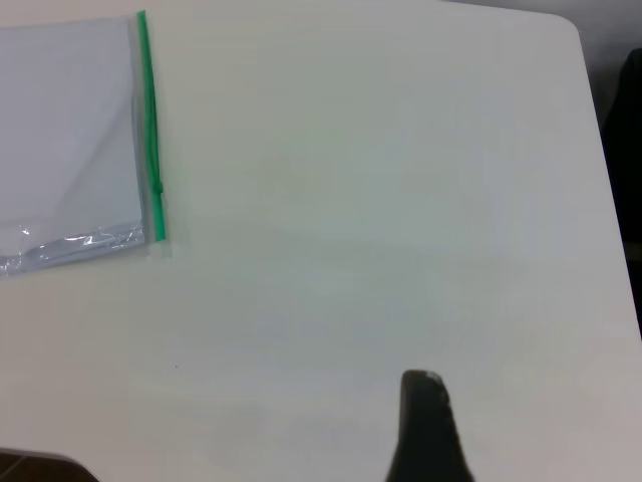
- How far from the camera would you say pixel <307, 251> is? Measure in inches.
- 21.0 inches
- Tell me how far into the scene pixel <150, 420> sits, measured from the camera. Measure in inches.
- 17.8 inches
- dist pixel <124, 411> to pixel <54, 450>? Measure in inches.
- 2.1 inches
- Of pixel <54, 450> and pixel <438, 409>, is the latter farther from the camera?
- nope
